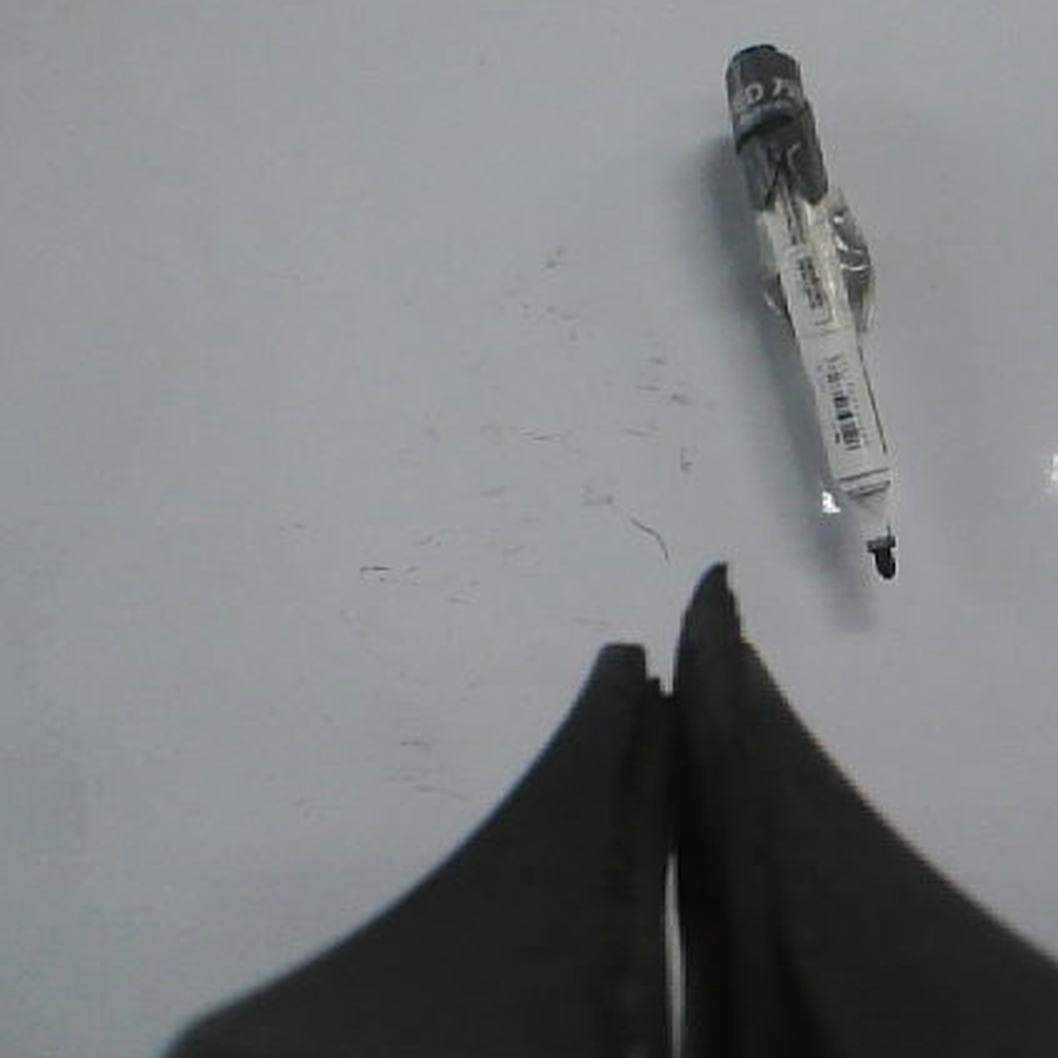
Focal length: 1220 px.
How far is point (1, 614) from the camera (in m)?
0.336
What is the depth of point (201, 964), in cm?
32.3
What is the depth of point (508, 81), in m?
0.346
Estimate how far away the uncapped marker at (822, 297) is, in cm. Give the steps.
Real span ≈ 13.7 cm
Opposite edges: (767, 47), (885, 579)
Span in the image = √((885 − 767)² + (579 − 47)²) = 545 px
Distance = focal length × real span ÷ span in the image = 1220 × 13.7 ÷ 545 = 30.7 cm
